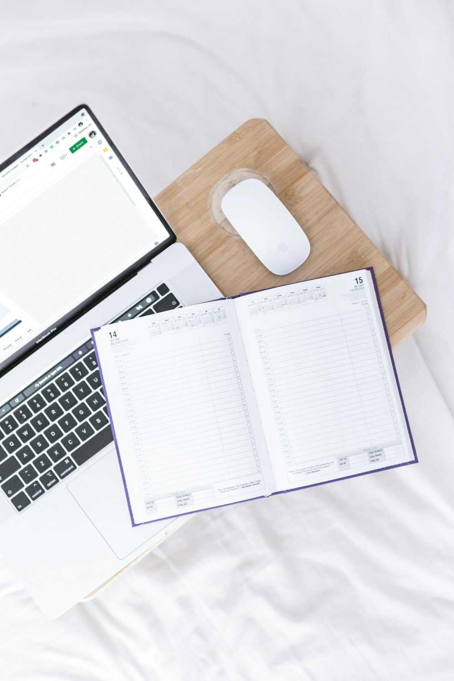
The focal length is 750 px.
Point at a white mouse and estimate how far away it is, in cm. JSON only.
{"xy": [266, 226], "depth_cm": 84.1}
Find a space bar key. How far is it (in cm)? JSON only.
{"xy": [92, 446], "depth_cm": 83.8}
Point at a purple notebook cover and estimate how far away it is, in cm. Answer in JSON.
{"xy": [284, 490], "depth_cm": 81.2}
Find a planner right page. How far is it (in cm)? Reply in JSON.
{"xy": [324, 380], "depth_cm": 81.7}
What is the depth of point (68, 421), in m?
0.84
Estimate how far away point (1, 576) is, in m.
1.04
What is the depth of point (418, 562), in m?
1.00
